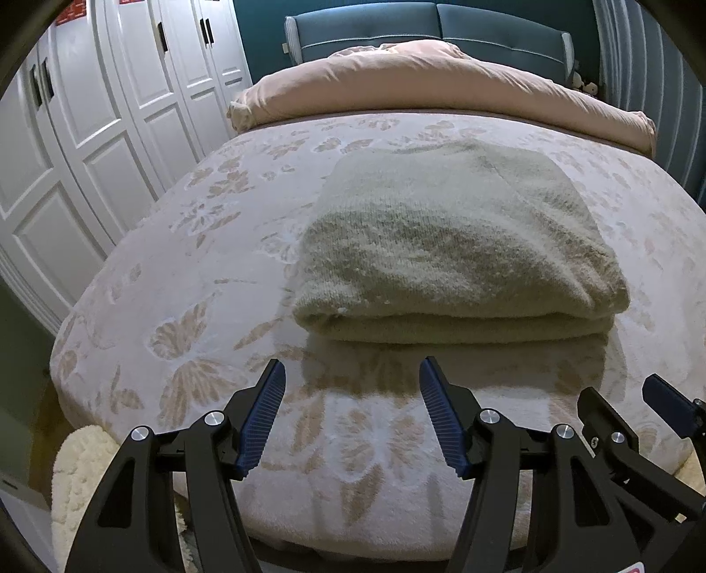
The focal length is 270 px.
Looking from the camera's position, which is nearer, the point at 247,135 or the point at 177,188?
the point at 177,188

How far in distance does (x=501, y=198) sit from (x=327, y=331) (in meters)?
0.168

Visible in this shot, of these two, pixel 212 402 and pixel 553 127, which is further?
pixel 553 127

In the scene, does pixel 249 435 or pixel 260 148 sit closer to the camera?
pixel 249 435

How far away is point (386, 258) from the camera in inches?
6.16

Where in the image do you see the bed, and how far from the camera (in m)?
(185, 273), 0.264 m

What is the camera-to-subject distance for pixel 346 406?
0.157 metres

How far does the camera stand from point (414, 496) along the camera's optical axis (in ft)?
0.388

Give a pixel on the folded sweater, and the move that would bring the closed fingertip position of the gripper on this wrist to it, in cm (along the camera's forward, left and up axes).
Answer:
[449,246], offset (2.5, -5.7, 6.5)

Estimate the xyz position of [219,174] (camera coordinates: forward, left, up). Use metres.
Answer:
(0.462, 0.272, 0.245)

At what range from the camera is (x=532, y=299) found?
14.1 centimetres

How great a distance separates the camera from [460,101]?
62.2 cm

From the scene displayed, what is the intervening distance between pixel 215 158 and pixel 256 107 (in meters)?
0.286

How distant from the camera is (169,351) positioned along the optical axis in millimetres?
197

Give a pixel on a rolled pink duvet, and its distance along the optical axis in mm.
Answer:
[441, 83], 593 mm

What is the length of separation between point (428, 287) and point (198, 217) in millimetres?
362

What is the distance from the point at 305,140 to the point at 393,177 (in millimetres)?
427

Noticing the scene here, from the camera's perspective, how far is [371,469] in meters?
0.131

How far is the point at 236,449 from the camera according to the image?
66mm

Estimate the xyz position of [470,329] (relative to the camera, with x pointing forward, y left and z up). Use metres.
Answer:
(0.160, -0.072, -0.020)

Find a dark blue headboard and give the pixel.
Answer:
(423,22)
